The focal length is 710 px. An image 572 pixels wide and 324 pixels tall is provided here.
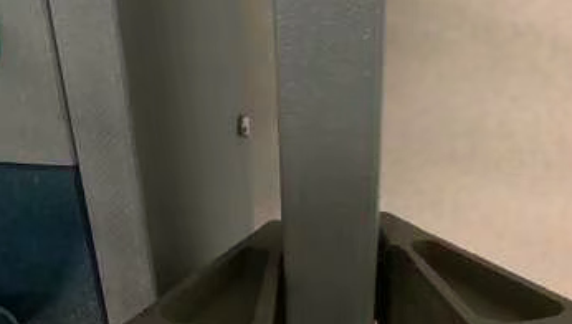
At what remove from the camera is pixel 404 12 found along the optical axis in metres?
0.21

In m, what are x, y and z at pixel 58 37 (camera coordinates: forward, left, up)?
(0.100, 0.033, 0.018)

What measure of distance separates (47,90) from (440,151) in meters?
0.15

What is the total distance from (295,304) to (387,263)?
0.02 metres

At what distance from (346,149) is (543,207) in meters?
0.16

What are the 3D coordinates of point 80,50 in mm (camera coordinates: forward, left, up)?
(101, 30, 16)

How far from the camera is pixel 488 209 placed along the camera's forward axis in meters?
0.24

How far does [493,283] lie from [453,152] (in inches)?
5.18

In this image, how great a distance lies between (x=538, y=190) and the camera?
0.23 meters

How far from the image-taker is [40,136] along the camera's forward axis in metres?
0.11

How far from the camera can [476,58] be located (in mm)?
213

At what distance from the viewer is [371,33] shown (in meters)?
0.09

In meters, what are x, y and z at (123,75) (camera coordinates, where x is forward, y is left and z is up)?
(0.102, 0.024, 0.013)

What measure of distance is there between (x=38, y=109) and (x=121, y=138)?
0.01 metres

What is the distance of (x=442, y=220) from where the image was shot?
0.24 m

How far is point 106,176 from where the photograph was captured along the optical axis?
0.362ft

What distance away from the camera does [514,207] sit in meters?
0.24
